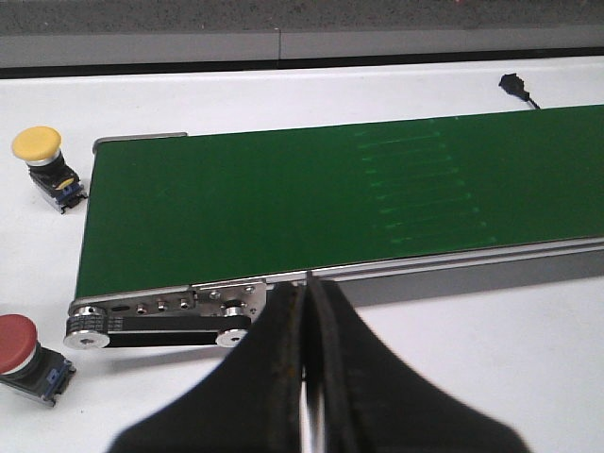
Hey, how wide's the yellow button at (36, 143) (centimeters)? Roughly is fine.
Something like 4 centimeters.

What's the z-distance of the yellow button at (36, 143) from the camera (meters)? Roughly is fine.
I'd say 0.39 meters.

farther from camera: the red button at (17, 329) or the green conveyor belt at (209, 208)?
The green conveyor belt is deeper.

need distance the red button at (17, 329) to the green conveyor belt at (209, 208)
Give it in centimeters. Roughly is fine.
About 15 centimeters.

